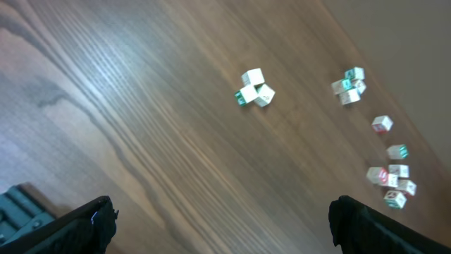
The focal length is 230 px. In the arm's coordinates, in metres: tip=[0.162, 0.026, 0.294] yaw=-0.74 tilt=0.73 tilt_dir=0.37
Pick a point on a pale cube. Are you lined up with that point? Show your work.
Pale cube: pixel (252, 77)
Spot straight below the gripper: (156, 178)
Offset right in the image ≈ 0.167 m
Offset up in the image ≈ 0.193 m
Image right, in the arm's axes = (cos(yaw), sin(yaw)) = (cos(-0.74), sin(-0.74)) = (0.738, -0.674)
Image up, in the arm's axes = (-sin(yaw), cos(yaw)) = (0.674, 0.738)
Move = offset right * image right + offset up * image up = 0.167 * (0.738, -0.674) + 0.193 * (0.674, 0.738) = (0.253, 0.030) m
Target = tip + move = (0.162, 0.026) + (0.253, 0.030) = (0.415, 0.056) m
Distance to move = sqrt(0.253^2 + 0.030^2) = 0.255 m
Lined up (within 0.02 m)? 0.255 >= 0.02, so no
